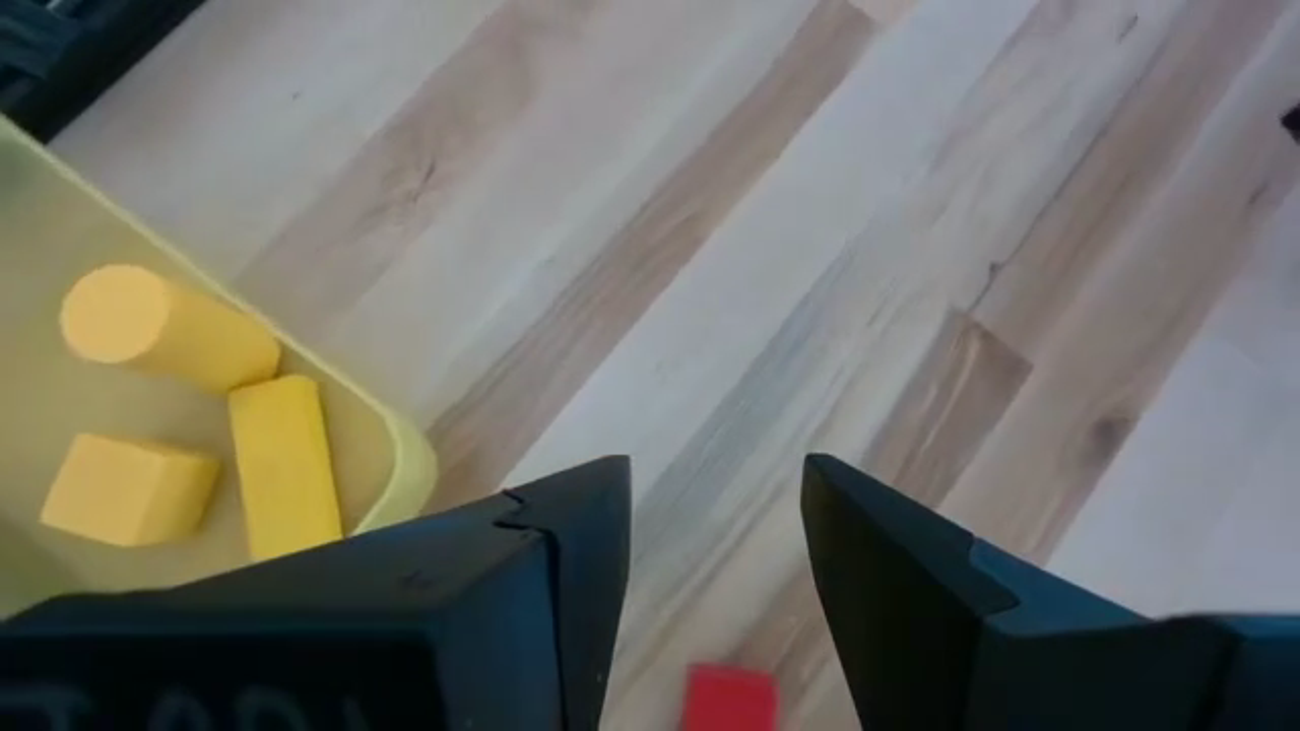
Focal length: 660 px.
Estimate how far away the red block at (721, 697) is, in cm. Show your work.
Actual size ≈ 3.1 cm
Edge pixels: (687, 697), (776, 697)
Apparent size = 776 - 687 = 89 px
Distance from the camera = focal length * actual size / apparent size = 660 * 3.1 / 89 = 23.0 cm
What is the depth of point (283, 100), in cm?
26.6
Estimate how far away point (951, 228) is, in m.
0.266
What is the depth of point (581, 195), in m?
0.263
